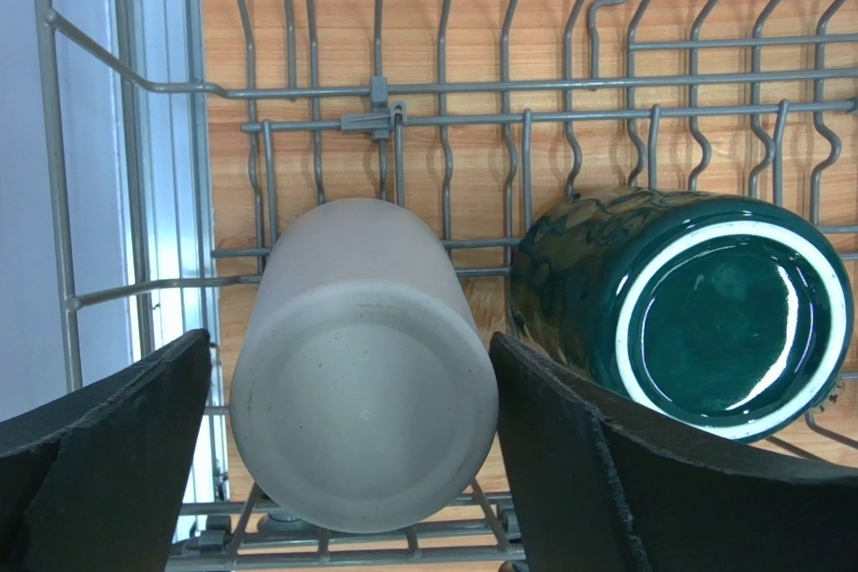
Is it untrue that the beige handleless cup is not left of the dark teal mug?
Yes.
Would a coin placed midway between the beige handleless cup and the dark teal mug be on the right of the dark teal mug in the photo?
No.
